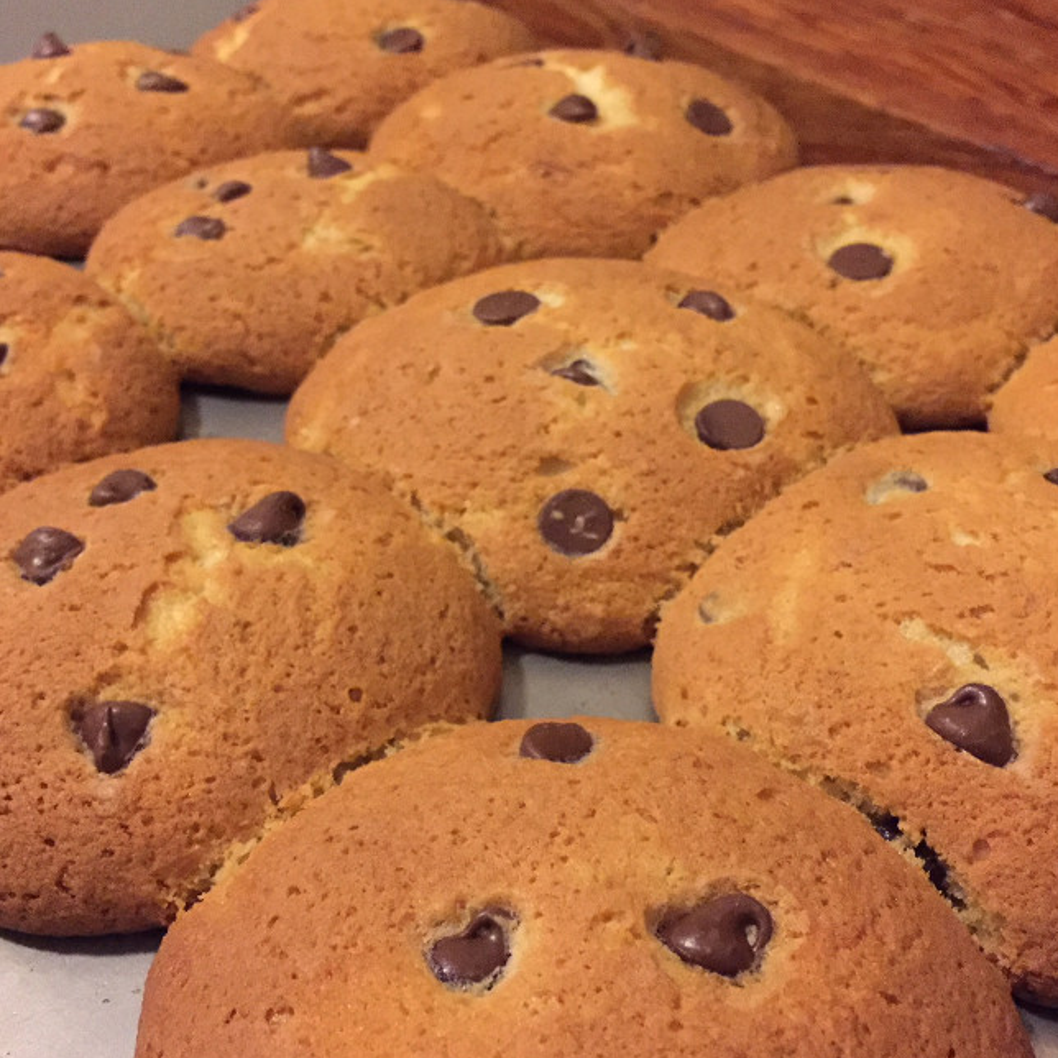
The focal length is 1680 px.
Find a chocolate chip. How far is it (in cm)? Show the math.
Location: (718, 933)
Opposite edges: (656, 937), (771, 930)
Apparent size = sqrt((771 - 656)^2 + (937 - 930)^2) = 115 px
Real size: about 1.1 cm
Depth = focal length * real size / apparent size = 1680 * 1.1 / 115 = 16.1 cm
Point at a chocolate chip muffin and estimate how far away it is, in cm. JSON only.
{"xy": [133, 677], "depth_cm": 18.9}
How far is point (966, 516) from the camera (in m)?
0.20
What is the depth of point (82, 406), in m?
0.24
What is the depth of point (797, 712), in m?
0.19
